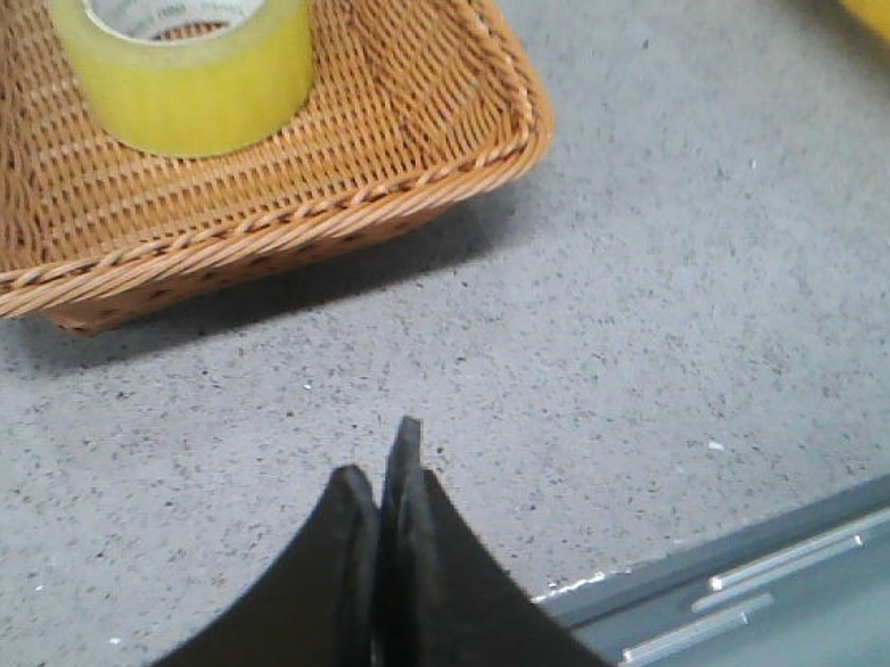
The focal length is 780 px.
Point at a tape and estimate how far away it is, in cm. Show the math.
Location: (207, 94)
Edges: (78, 78), (311, 78)
Size in pixels = 311 - 78 = 233 px
Physical size ~ 10.3 cm
Depth = focal length * physical size / size in pixels = 780 * 10.3 / 233 = 34.5 cm
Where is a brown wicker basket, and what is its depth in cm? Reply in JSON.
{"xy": [24, 214], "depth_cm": 34.1}
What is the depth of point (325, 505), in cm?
10.7
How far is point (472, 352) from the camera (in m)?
0.32
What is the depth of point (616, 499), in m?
0.29
